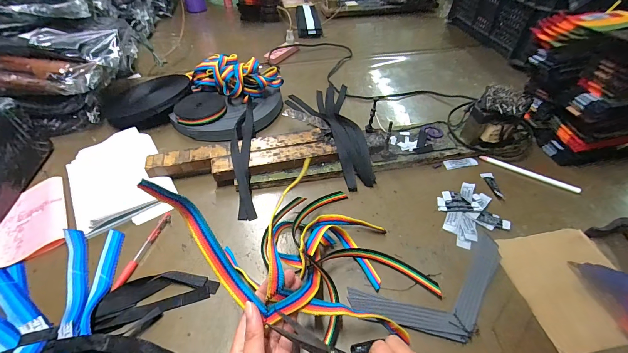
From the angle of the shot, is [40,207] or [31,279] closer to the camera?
[31,279]

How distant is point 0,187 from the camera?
45.9 centimetres

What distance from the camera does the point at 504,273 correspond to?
39.9cm

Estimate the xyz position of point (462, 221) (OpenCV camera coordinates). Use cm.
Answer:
(24.5, 7.4, 46.2)

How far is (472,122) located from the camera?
1.802ft

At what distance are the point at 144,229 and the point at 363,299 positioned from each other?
364mm

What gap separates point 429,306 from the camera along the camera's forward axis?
37.4 cm

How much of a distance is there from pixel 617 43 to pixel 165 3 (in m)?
1.426

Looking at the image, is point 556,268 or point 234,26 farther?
point 234,26

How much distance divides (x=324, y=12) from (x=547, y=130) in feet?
3.222

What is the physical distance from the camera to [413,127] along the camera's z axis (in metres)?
0.614

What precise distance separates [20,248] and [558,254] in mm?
815

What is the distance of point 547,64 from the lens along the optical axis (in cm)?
54.8

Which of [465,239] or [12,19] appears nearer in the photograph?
[465,239]

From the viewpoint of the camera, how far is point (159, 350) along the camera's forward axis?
0.327m

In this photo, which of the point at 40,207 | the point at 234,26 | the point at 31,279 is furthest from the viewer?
the point at 234,26

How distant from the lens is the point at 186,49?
136.3 cm

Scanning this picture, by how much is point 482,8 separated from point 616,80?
0.627 m

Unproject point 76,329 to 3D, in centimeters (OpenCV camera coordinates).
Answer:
(-28.0, 18.0, 32.9)

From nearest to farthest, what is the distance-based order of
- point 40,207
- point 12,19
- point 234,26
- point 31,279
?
1. point 31,279
2. point 40,207
3. point 12,19
4. point 234,26

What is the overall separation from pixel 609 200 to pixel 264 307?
64.7 cm

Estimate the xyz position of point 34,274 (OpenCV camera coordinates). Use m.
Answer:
(-0.397, 0.139, 0.397)

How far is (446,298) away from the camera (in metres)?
0.380
